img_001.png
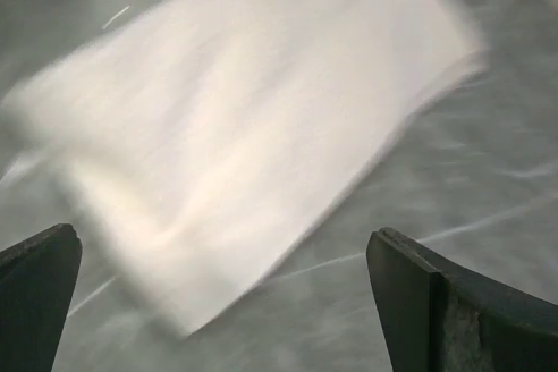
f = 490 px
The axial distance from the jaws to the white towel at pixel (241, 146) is 127 mm.
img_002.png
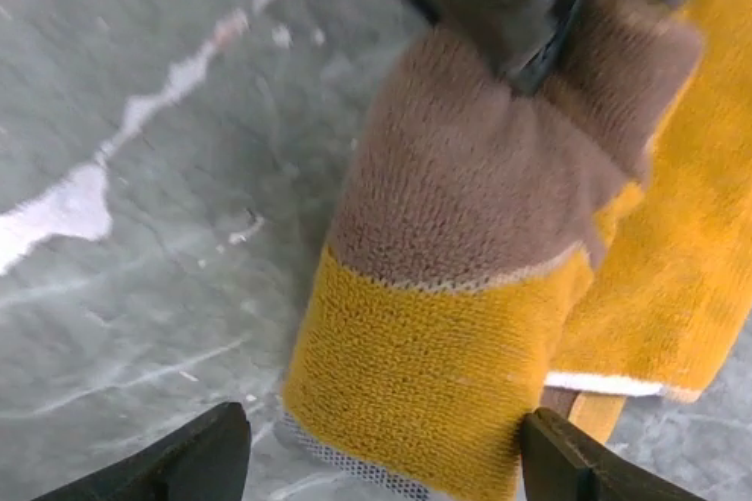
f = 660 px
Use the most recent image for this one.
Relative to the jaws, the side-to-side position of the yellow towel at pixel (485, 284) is 22 mm to the right.
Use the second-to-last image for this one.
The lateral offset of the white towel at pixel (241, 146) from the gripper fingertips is 5 mm to the right.
